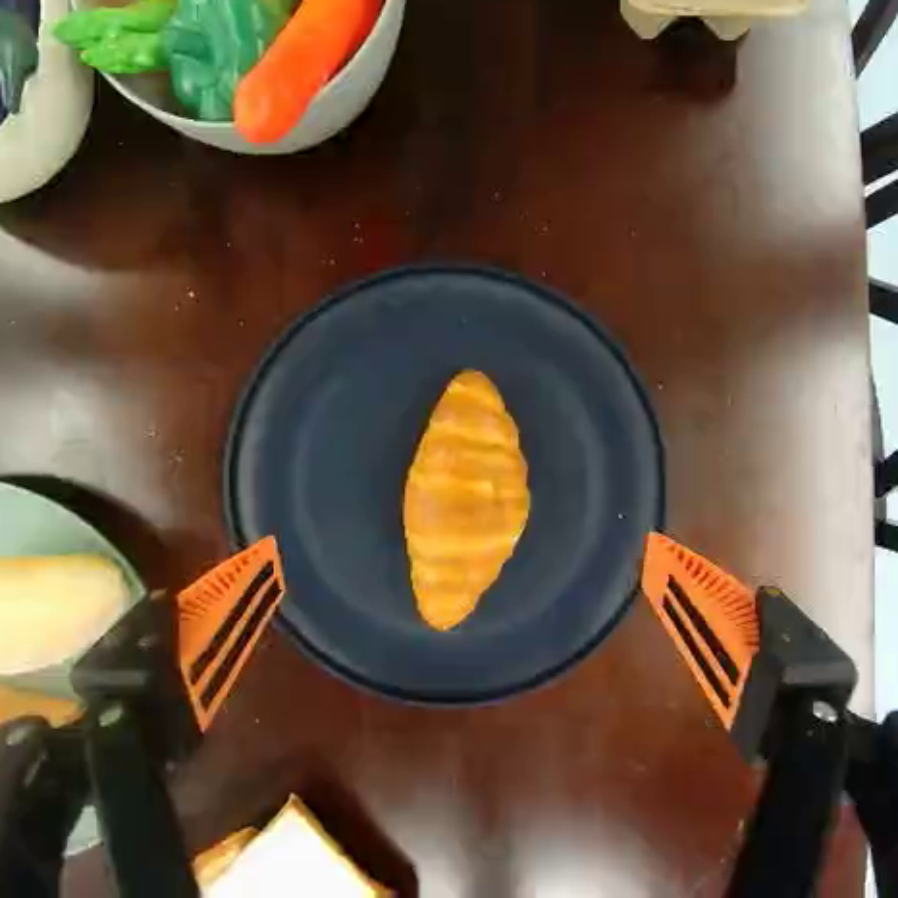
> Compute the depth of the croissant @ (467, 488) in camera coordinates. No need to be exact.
23 cm from the camera.
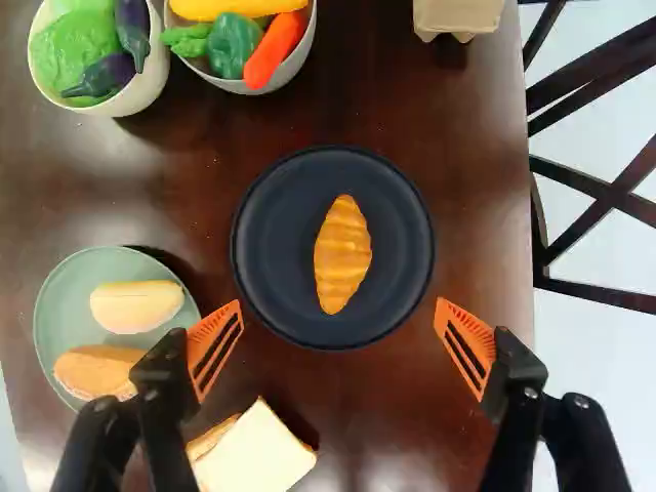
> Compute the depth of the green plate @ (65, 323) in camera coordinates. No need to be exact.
34 cm from the camera.
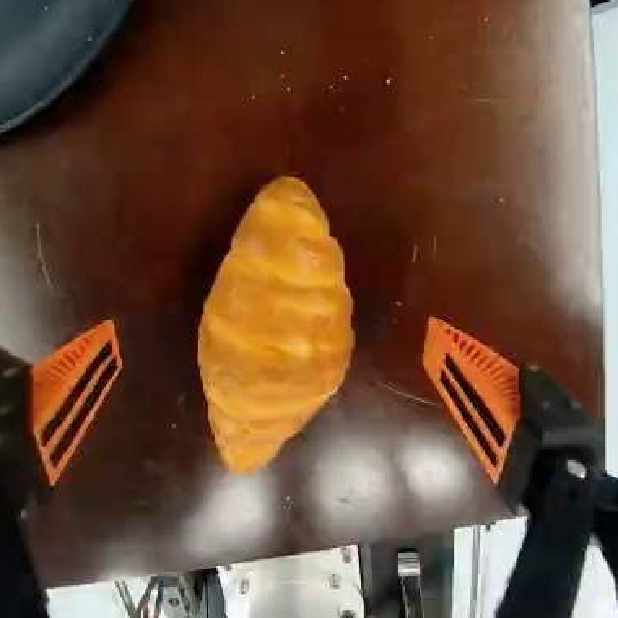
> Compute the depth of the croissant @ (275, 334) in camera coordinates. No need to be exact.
15 cm from the camera.
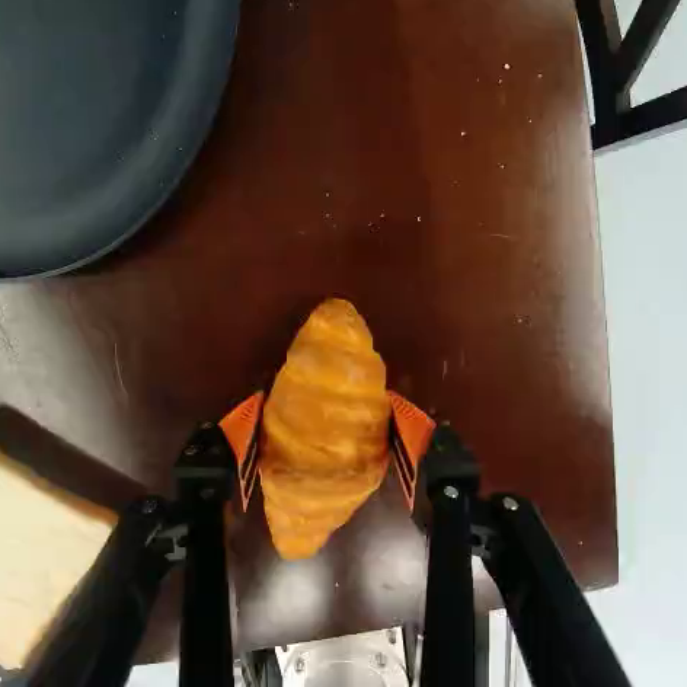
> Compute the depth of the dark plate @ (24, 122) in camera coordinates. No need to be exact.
16 cm from the camera.
